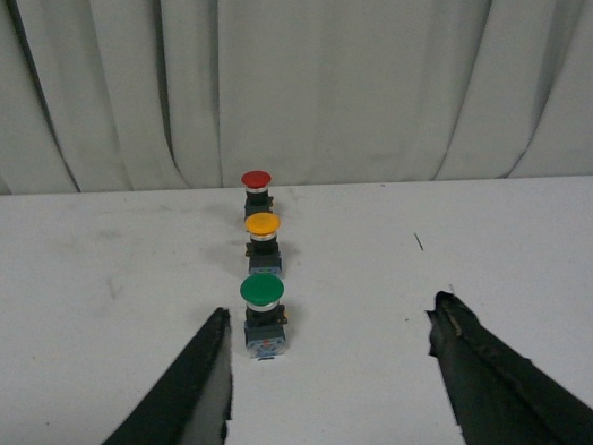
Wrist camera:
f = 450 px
The surface at (396, 253) appears at a camera distance of 56 cm.
Comparing the surface at (114, 118) with the surface at (109, 367), the object at greater depth is the surface at (114, 118).
When the surface at (140, 234) and the surface at (517, 163) are compared by camera distance, the farther is the surface at (517, 163).
The surface at (499, 315) sits 47 cm from the camera.
